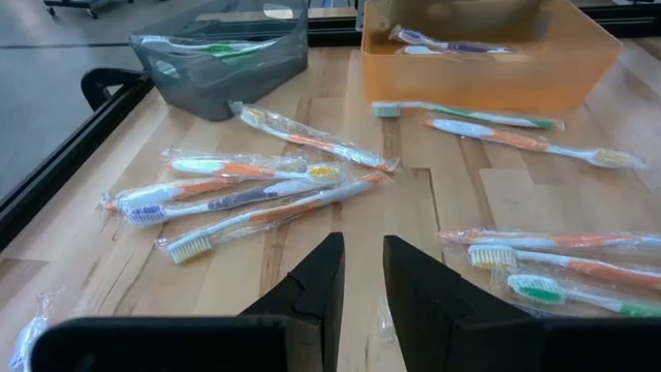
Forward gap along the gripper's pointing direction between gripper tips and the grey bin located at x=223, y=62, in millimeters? Approx. 297 mm.
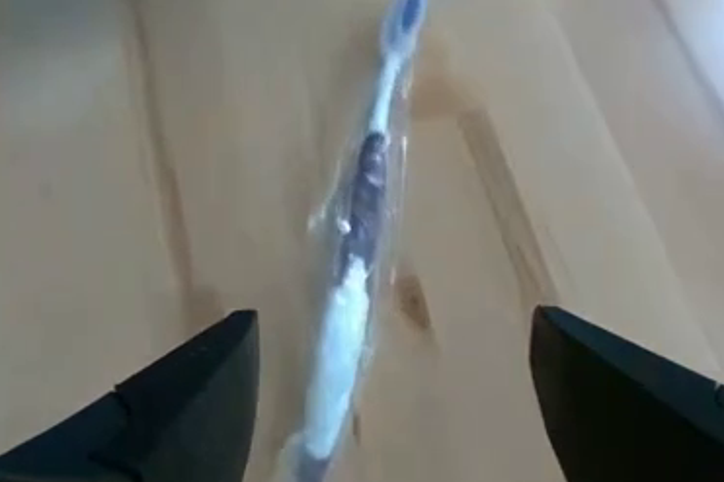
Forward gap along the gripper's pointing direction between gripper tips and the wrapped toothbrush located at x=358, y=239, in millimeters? Approx. 96 mm.
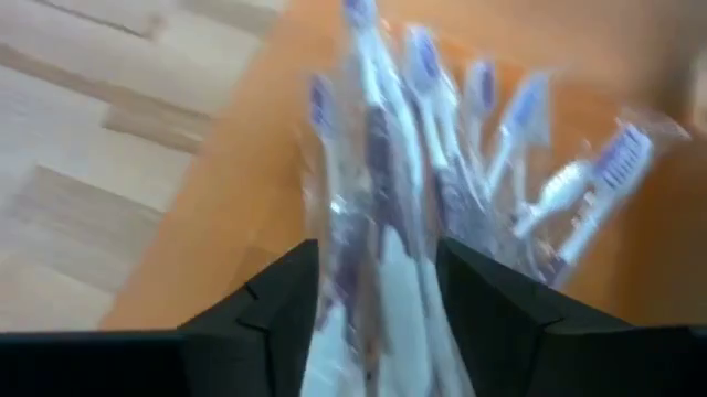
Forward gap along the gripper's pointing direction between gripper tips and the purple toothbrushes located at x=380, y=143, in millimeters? Approx. 33 mm.
